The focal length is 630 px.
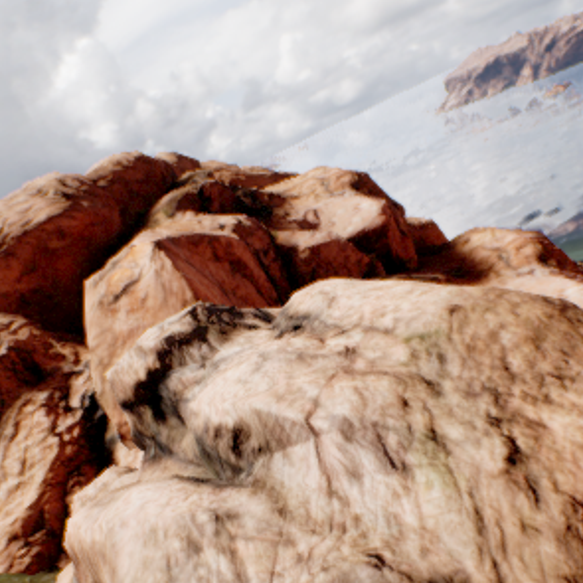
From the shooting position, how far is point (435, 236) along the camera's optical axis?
61.9m

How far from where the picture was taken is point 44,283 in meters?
40.4

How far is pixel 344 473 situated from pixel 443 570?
2.06 feet

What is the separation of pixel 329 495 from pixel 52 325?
41.0m

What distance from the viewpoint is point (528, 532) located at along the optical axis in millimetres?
2074

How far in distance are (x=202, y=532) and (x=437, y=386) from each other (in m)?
1.24

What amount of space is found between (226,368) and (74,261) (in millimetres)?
39785

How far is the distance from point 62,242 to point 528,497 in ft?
136

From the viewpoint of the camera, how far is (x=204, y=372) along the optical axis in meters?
4.19

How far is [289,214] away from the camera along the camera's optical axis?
49.9 meters

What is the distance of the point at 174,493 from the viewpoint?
10.3ft

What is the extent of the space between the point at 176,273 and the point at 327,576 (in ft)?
90.9

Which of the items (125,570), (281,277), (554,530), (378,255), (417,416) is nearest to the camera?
(554,530)

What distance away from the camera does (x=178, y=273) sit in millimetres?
29320

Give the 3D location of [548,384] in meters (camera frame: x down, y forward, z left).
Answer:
(0.38, 2.55, -1.04)

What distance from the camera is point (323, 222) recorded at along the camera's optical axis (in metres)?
49.2

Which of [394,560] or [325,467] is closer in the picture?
[394,560]

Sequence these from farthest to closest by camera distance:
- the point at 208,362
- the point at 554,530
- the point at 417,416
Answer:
1. the point at 208,362
2. the point at 417,416
3. the point at 554,530

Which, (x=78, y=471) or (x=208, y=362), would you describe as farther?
(x=78, y=471)

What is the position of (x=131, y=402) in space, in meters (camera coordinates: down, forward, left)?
(0.89, 4.93, 1.28)

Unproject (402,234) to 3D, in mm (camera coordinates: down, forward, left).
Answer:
(-4077, 51718, -8608)

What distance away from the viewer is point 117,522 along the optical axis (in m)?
3.11

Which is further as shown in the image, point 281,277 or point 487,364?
point 281,277
